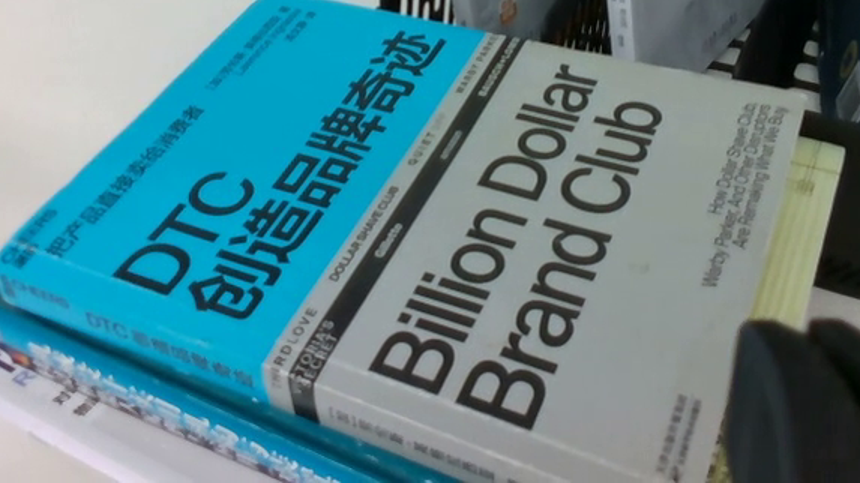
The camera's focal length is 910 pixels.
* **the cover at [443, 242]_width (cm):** 22.6
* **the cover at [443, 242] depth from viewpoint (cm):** 28.8
